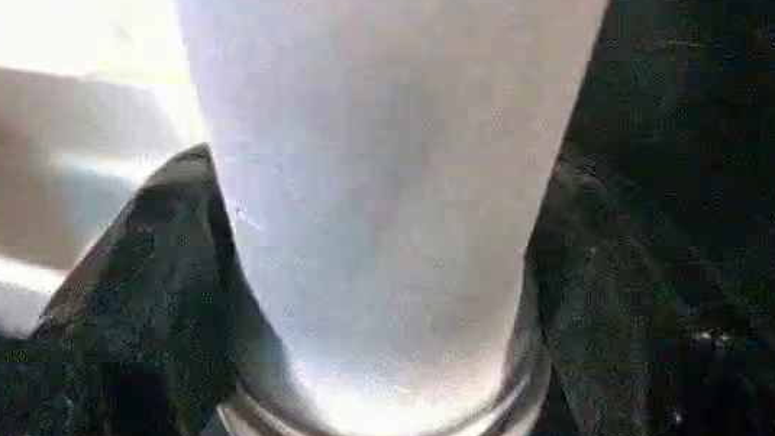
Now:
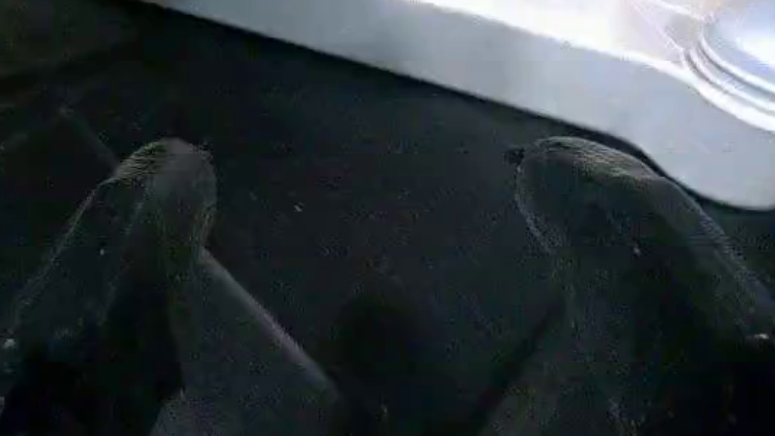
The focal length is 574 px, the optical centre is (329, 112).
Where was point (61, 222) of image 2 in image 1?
out of view
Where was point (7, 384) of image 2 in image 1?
on the gripper
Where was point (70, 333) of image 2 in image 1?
on the gripper
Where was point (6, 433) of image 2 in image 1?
on the gripper
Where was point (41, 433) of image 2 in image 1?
on the gripper
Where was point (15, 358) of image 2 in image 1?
on the gripper
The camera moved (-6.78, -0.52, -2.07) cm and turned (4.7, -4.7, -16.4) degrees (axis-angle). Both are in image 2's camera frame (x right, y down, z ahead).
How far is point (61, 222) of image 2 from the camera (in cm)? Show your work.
Match in image 1: out of view, so can't triangulate
Depth ≈ 19.3 cm
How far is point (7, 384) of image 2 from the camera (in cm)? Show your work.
Match in image 1: it moves with the camera, so can't triangulate
Depth ≈ 5.4 cm
